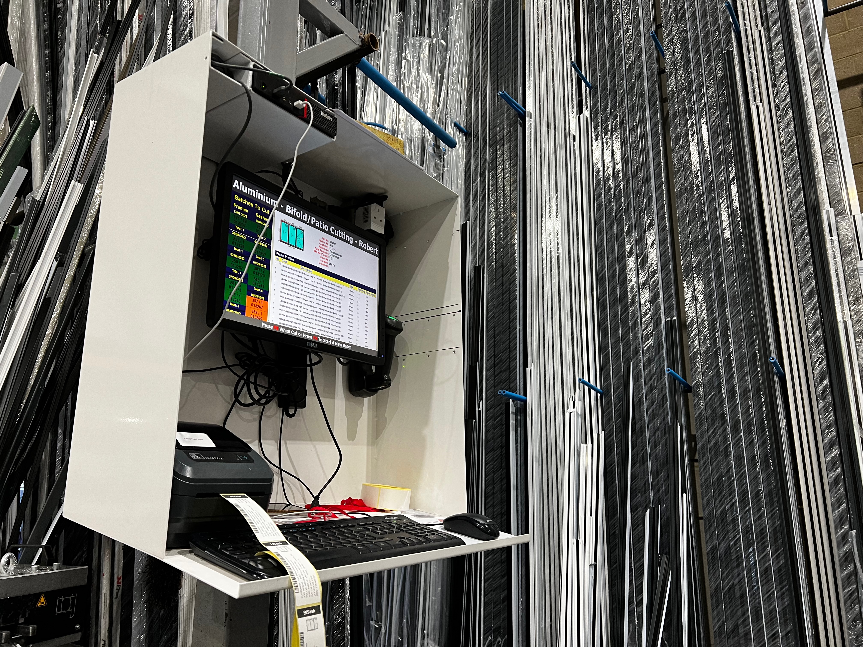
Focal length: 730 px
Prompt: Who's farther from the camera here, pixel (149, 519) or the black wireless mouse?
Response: black wireless mouse

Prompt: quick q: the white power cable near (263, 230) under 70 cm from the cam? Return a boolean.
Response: false

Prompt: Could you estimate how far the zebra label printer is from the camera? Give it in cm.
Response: 107.0

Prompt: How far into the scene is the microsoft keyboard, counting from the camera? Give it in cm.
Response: 111.7

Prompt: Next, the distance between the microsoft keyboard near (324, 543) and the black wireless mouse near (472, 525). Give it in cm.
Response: 31.5

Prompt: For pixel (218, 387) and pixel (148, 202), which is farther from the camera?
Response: pixel (218, 387)

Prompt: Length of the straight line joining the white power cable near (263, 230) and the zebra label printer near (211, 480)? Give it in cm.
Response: 40.5

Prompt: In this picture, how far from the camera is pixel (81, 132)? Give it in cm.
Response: 141.6

